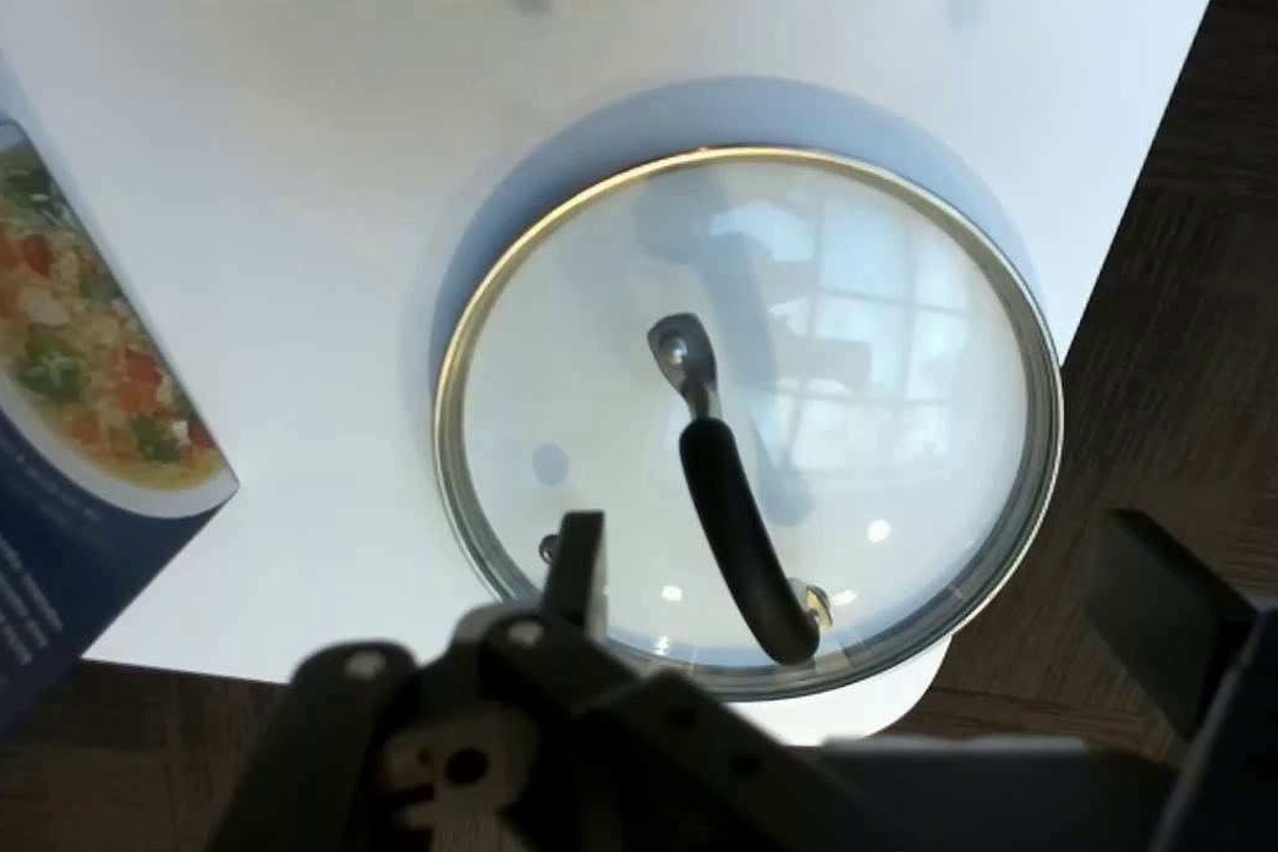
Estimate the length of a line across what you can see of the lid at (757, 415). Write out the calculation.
Physical span: about 15.9 cm
Endpoints: (483, 283), (1026, 544)
Apparent span = sqrt((1026 - 483)^2 + (544 - 283)^2) = 602 px
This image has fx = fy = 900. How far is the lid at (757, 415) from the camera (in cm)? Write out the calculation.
Distance = focal length * physical span / apparent span = 900 * 15.9 / 602 = 23.8 cm
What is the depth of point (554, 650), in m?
0.112
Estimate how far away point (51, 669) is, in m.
0.184
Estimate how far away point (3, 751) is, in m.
1.137
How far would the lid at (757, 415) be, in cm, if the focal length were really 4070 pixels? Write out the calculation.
Distance = focal length * physical span / apparent span = 4070 * 15.9 / 602 = 107.5 cm
